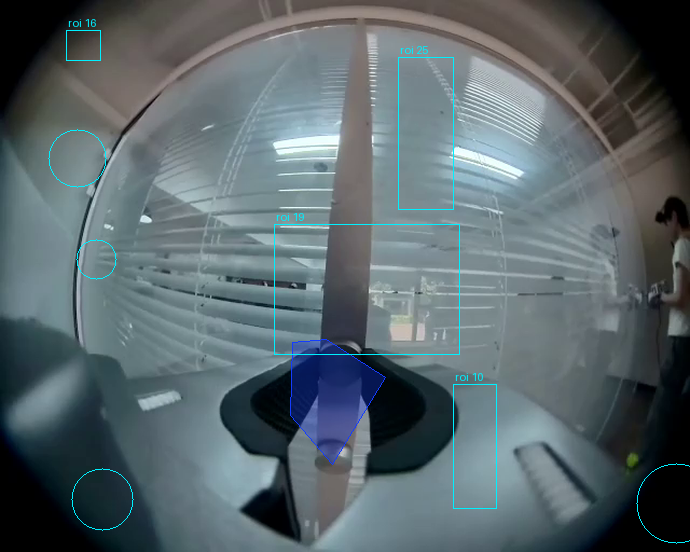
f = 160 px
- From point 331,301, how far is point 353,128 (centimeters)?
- About 14.6 centimeters apart.
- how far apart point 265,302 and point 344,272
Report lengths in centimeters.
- Approximately 9.8 centimeters.
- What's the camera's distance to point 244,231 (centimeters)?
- Close to 16.2 centimeters.
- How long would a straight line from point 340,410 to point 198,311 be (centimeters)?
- Somewhere around 19.2 centimeters.
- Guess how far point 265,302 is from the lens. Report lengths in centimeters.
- 15.5 centimeters, roughly.
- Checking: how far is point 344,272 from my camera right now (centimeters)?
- About 10.9 centimeters from the camera.
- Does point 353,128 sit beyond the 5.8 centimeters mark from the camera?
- Yes
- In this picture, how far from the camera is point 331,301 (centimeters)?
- Estimated at 10.8 centimeters.
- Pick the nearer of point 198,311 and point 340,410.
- Point 340,410 is closest.
